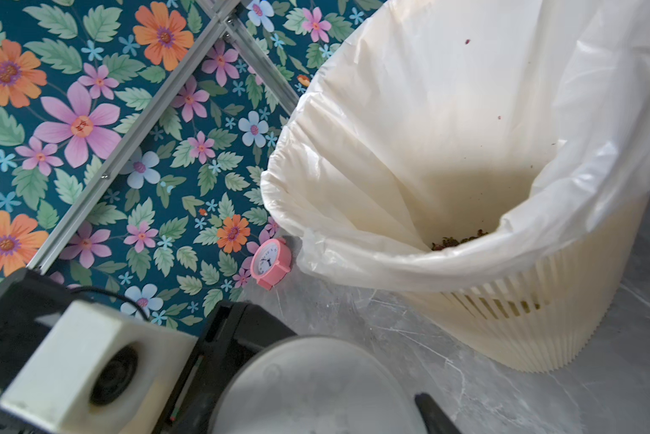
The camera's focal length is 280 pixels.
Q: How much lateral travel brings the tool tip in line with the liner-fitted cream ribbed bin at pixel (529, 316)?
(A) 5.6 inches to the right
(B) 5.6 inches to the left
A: A
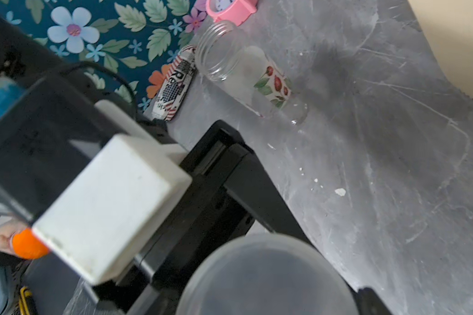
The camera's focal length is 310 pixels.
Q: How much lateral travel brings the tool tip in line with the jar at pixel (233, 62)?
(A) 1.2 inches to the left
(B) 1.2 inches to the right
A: A
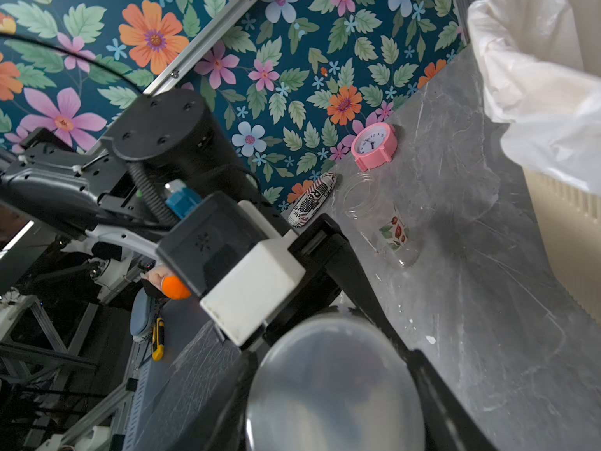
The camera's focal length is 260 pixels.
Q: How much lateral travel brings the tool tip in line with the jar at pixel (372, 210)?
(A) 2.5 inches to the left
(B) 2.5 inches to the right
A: B
